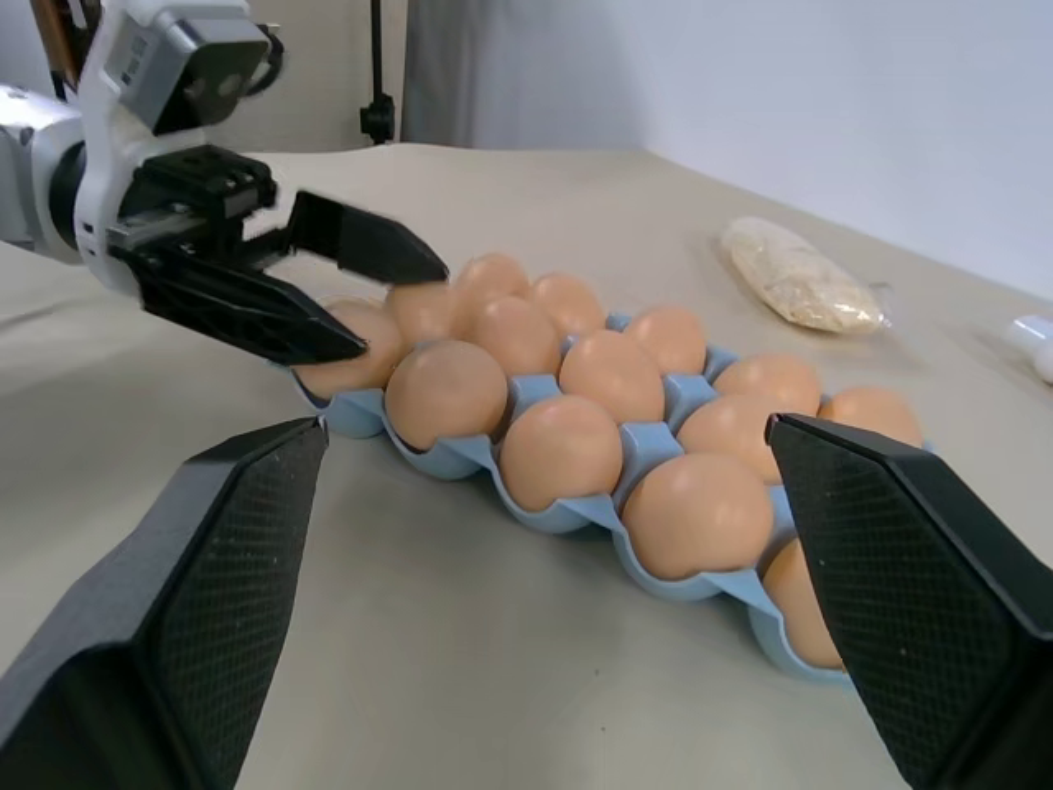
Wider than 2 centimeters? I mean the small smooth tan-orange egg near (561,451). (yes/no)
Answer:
yes
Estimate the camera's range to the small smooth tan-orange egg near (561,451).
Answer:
The z-distance from the camera to the small smooth tan-orange egg near (561,451) is 22 centimeters.
